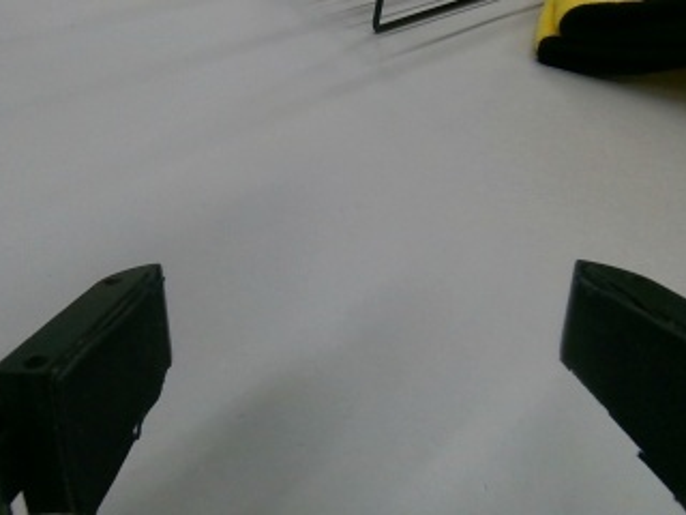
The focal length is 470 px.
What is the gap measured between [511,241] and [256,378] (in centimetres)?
11.8

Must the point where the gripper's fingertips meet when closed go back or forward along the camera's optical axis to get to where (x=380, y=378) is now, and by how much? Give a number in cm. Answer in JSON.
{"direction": "forward", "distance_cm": 3.6}

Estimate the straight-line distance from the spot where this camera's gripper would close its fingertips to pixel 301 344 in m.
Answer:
0.048

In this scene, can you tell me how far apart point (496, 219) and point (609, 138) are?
0.101 metres

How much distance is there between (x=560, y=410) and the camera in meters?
0.152

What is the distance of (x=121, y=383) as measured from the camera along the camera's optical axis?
0.071m

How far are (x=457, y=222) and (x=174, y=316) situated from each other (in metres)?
0.119

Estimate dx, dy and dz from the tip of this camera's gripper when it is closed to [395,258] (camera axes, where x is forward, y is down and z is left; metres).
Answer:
(0.068, -0.007, -0.017)

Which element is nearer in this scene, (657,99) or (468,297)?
(468,297)

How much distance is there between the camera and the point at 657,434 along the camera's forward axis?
0.076 meters

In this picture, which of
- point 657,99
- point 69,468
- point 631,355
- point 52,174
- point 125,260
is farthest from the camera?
point 657,99

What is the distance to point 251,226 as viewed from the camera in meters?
0.182

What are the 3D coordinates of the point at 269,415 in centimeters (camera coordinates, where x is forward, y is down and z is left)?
(13.8, 4.7, 2.2)

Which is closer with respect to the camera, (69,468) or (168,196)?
(69,468)

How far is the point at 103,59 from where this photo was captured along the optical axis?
0.237 m

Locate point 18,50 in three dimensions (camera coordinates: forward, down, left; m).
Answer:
(0.233, -0.108, 0.170)

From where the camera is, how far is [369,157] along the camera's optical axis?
21.6 cm

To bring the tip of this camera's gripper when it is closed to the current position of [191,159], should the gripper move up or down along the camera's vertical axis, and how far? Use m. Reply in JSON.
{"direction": "up", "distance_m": 0.050}

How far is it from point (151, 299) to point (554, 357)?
0.138 meters

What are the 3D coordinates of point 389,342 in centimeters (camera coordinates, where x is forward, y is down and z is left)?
(15.9, 2.9, -1.5)

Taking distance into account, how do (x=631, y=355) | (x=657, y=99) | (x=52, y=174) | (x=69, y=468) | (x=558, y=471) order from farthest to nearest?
(x=657, y=99)
(x=52, y=174)
(x=558, y=471)
(x=631, y=355)
(x=69, y=468)

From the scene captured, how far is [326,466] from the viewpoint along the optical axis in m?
0.131

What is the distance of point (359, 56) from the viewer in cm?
27.0

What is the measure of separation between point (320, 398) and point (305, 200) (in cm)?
8.4

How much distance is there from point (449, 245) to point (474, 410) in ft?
0.221

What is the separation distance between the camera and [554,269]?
189 millimetres

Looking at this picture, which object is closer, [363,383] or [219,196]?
[363,383]
